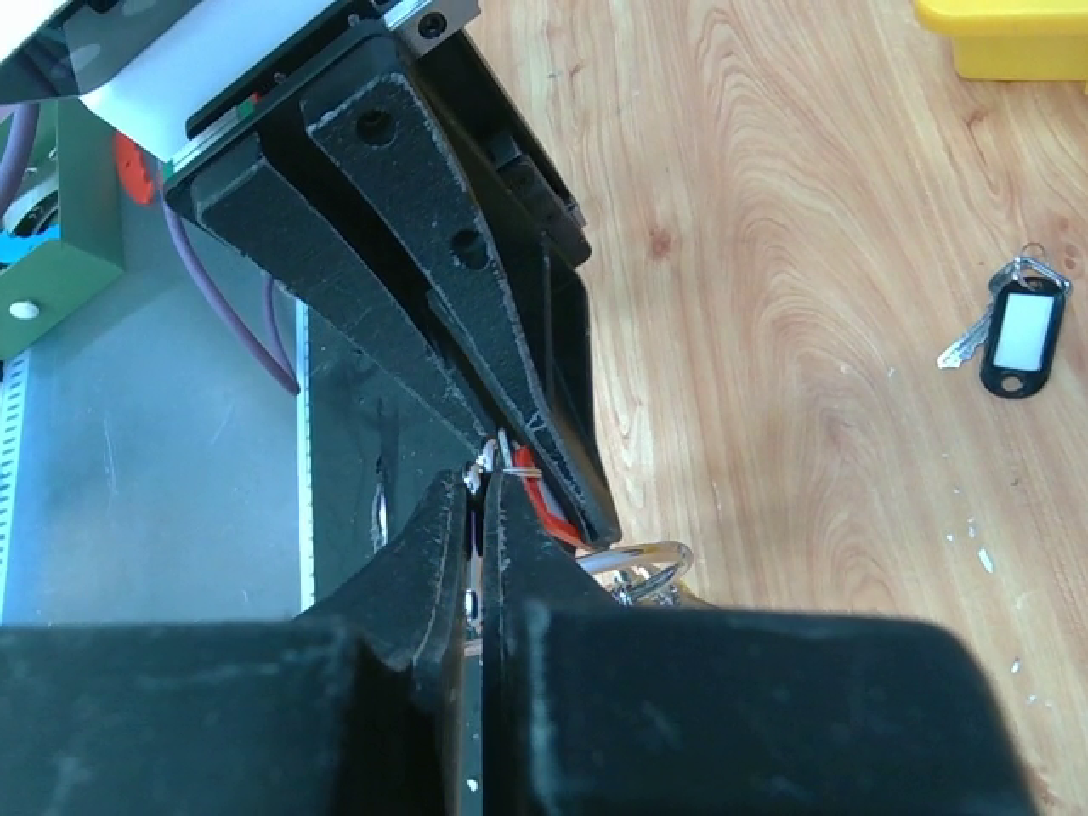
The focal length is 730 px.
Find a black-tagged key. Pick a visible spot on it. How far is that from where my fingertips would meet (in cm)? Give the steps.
Where the fingertips would meet: at (446, 492), depth ≈ 14.9 cm
Black-tagged key: at (1025, 323), depth ≈ 28.0 cm
Forward = object depth - fingertip depth = 28.0 - 14.9 = 13.1 cm
Right of the fingertips ≈ 22.0 cm
Down from the fingertips ≈ -4.9 cm
Straight-line distance = sqrt(forward^2 + right^2 + down^2) = sqrt(13.1^2 + 22.0^2 + (-4.9)^2) = 26.1 cm
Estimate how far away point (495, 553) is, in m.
0.100
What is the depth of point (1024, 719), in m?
0.257
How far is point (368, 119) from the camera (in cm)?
14.1
